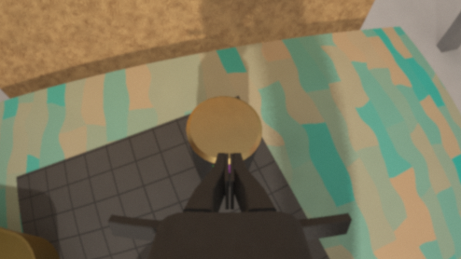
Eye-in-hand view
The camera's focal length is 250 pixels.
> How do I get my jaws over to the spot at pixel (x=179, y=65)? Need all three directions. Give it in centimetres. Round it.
8 left / 2 up / 28 forward
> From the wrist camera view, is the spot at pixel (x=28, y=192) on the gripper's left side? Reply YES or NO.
YES.
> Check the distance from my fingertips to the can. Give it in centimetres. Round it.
8
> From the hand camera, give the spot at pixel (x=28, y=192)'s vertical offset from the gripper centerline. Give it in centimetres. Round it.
13 down
